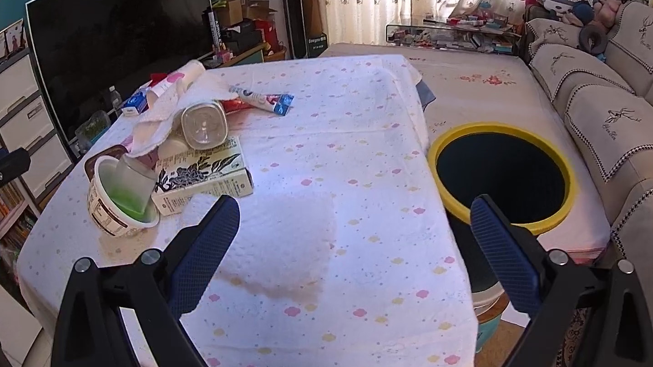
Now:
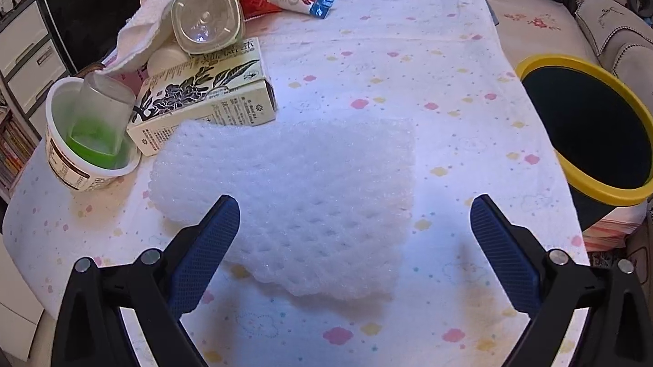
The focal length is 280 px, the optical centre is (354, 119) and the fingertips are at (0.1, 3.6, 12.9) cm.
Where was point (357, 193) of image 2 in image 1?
[301, 234]
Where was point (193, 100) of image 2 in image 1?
[199, 180]
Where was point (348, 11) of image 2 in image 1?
[303, 109]
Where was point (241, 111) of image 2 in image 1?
[231, 188]
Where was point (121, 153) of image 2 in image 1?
[146, 212]
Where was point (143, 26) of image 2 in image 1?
[154, 121]
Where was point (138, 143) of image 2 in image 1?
[158, 206]
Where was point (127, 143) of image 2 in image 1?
[150, 206]
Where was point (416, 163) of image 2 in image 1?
[339, 217]
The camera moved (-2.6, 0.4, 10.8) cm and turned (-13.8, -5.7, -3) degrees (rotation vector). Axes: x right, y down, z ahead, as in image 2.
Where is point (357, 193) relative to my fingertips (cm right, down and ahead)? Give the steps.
Same point in image 1: (301, 234)
Lens distortion: too large to triangulate
Estimated depth ≈ 14.0 cm
Right of the camera = (x - centre x) · depth / focal length = (357 - 354) · 14.0 / 280 = 0.1 cm
Down from the camera = (y - centre y) · depth / focal length = (193 - 119) · 14.0 / 280 = 3.7 cm
Offset = (right, down, depth) - fingertips = (0.1, 3.7, 14.0) - (0.1, 3.6, 12.9) = (0.0, 0.1, 1.1) cm
Is that point where the fingertips would close? maybe
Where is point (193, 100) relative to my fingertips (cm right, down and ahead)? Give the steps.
Same point in image 1: (199, 180)
Lens distortion: too large to triangulate
Estimated depth ≈ 16.7 cm
Right of the camera ≈ -10.9 cm
Down from the camera ≈ -1.3 cm
Offset = (right, down, depth) - fingertips = (-10.9, -1.3, 16.7) - (0.1, 3.6, 12.9) = (-11.0, -4.9, 3.8) cm
Is that point where the fingertips would close? no
